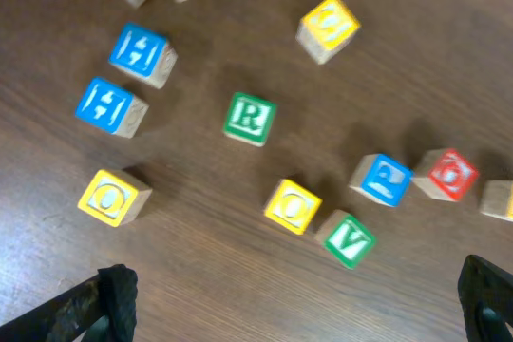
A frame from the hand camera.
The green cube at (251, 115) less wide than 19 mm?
nope
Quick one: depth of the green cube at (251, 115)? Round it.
The green cube at (251, 115) sits about 0.22 m away.
